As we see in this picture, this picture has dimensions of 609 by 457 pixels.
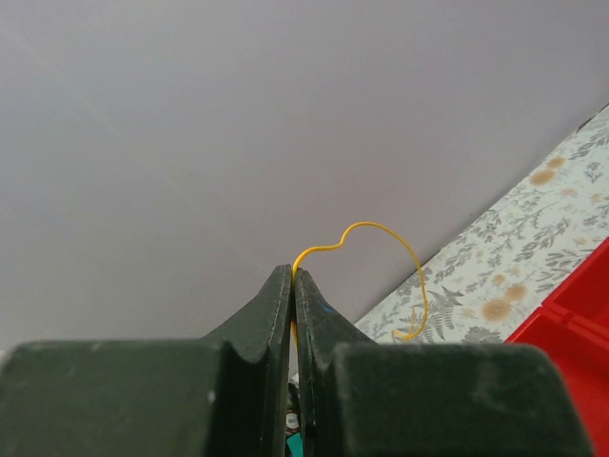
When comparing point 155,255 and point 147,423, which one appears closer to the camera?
point 147,423

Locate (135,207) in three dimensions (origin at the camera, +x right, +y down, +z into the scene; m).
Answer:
(-0.237, -0.037, 0.547)

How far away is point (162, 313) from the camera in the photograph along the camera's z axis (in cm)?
62.0

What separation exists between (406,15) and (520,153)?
0.35 meters

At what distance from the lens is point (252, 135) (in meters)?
0.55

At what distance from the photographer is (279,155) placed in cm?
57.6

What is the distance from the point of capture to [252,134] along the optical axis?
21.80 inches

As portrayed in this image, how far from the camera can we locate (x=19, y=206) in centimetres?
50.6

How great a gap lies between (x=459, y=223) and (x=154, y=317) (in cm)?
58.3

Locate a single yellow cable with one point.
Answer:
(379,226)

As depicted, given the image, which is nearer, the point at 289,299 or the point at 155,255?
the point at 289,299

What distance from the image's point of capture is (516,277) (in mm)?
581

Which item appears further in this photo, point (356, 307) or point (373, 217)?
point (356, 307)

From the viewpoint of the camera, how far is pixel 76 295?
0.57 m

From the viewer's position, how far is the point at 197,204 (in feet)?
1.87

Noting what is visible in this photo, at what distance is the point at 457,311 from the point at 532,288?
115 millimetres

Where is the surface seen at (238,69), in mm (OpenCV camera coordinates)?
(-81, -226, 516)

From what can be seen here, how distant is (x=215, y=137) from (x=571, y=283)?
49.8 cm
